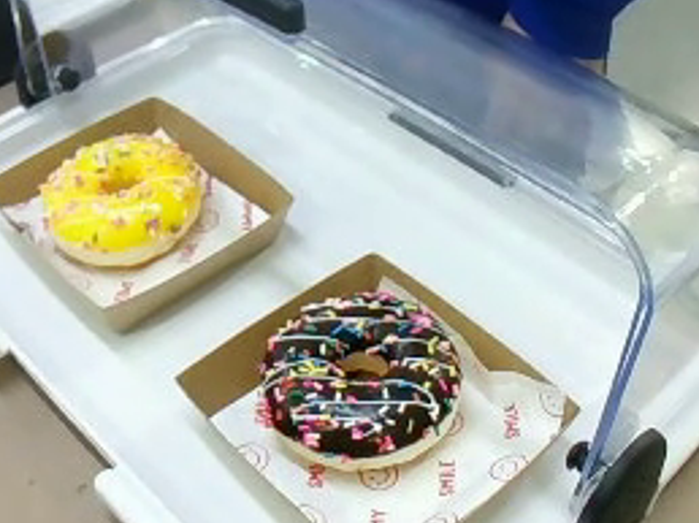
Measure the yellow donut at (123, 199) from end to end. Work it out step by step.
Physical span ≈ 9.1 cm
Edges: (44, 201), (201, 201)
Span in pixels = 201 - 44 = 157 px
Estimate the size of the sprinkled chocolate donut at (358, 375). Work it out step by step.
Physical span ≈ 9.0 cm
Edges: (261, 382), (459, 382)
Span in pixels = 459 - 261 = 198 px
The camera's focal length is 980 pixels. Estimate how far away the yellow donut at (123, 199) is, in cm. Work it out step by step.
Distance = focal length · physical span / span in pixels = 980 · 9.1 / 157 = 56.8 cm
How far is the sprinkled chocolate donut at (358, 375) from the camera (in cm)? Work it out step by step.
Distance = focal length · physical span / span in pixels = 980 · 9.0 / 198 = 44.5 cm
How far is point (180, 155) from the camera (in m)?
0.563
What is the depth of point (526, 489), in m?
0.426
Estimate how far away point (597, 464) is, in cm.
36.8
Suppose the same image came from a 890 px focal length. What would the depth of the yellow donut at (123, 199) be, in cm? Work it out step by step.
Distance = focal length · physical span / span in pixels = 890 · 9.1 / 157 = 51.6 cm
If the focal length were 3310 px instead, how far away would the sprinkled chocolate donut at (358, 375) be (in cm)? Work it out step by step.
Distance = focal length · physical span / span in pixels = 3310 · 9.0 / 198 = 150.5 cm
